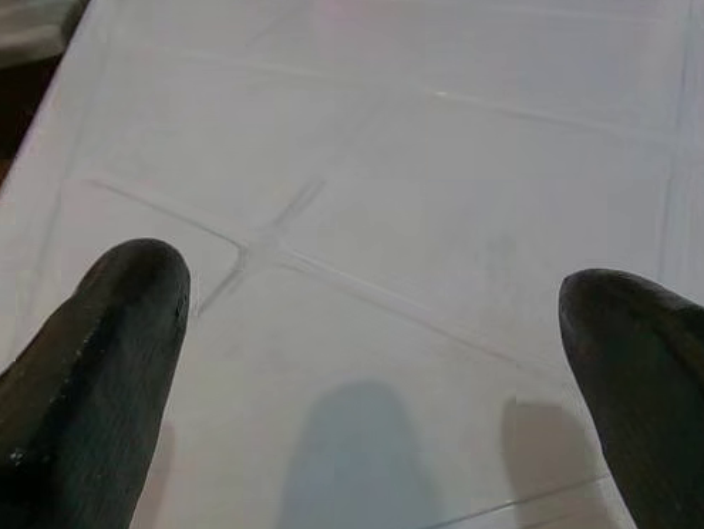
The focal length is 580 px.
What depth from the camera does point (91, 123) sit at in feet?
0.792

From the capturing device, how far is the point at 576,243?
15.4 cm

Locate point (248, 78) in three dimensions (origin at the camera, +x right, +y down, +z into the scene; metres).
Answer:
(-0.047, -0.083, 0.257)

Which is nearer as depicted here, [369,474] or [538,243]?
[369,474]

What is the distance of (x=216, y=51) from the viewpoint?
0.287 m

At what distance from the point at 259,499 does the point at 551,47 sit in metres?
0.217

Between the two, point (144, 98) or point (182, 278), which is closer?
point (182, 278)

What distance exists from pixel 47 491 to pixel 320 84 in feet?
0.692

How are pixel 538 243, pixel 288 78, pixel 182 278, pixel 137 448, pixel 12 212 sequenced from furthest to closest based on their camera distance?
pixel 288 78
pixel 12 212
pixel 538 243
pixel 182 278
pixel 137 448

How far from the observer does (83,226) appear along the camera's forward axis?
0.604 feet

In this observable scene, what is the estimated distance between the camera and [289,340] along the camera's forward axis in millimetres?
140

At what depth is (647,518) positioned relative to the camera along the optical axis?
7.8 centimetres

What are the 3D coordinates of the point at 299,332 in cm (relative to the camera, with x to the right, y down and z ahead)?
(-1.3, 1.6, 14.1)

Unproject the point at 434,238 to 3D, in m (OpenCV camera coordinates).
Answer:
(0.023, -0.007, 0.162)

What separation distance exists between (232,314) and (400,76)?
14.0 centimetres

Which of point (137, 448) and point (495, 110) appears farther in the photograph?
point (495, 110)

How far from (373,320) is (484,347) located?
27 mm

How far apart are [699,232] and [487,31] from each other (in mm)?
152

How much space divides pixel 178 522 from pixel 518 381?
7.4 centimetres

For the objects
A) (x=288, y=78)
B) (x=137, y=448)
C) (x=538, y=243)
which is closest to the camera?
(x=137, y=448)

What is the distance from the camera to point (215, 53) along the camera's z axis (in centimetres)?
28.6

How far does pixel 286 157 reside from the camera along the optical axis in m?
0.202

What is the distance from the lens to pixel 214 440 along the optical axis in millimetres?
121
